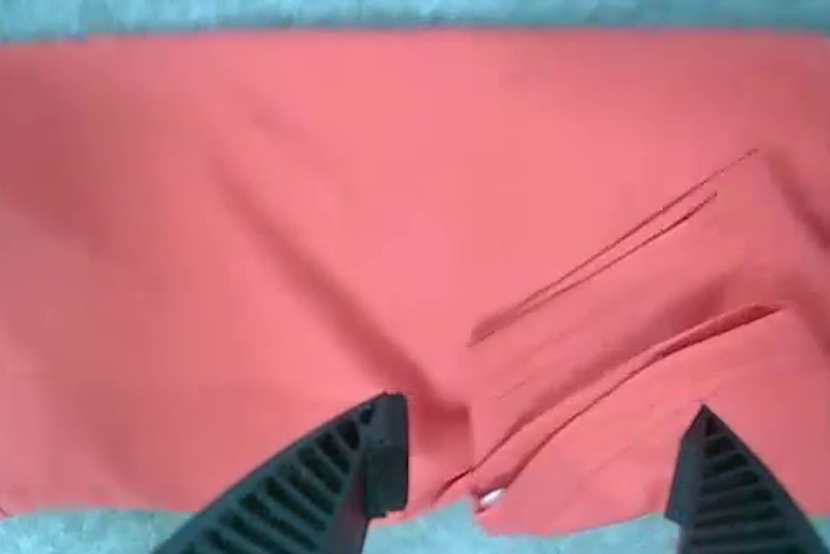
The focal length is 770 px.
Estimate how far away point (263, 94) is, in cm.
23.1
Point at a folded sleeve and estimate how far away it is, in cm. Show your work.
Position in the image: (649, 312)
Opposite edges: (444, 29), (444, 503)
Span in pixels = 503 - 29 = 474 px
Actual span ~ 13.9 cm
Depth = focal length * actual span / span in pixels = 770 * 13.9 / 474 = 22.6 cm
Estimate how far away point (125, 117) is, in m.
0.239
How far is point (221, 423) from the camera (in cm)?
25.7
